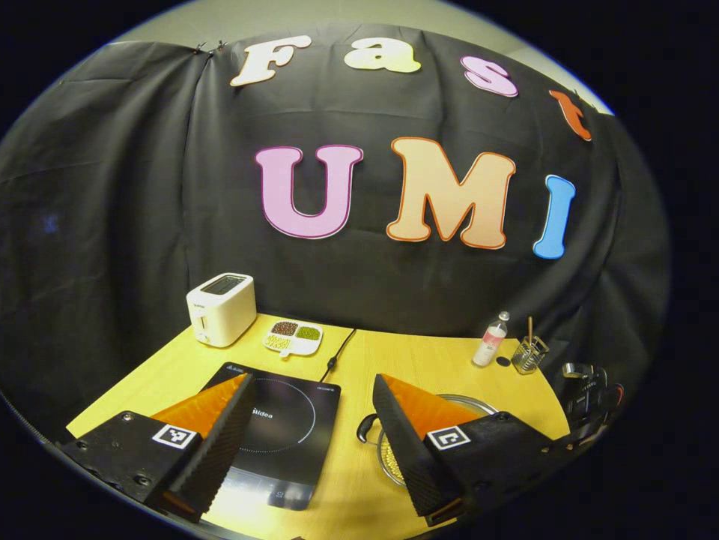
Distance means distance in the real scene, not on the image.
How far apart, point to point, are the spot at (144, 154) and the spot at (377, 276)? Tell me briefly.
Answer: Roughly 89.4 cm in a straight line.
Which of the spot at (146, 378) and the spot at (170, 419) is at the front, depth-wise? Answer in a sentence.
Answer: The spot at (170, 419) is in front.
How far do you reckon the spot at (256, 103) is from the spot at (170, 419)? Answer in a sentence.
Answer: It's about 83.6 cm.
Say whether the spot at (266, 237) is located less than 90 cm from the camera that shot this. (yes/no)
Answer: yes
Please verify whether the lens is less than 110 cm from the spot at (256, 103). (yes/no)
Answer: yes
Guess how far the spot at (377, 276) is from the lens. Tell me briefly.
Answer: Around 67.0 cm.
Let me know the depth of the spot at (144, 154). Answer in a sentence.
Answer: It's roughly 44.9 cm from the lens.
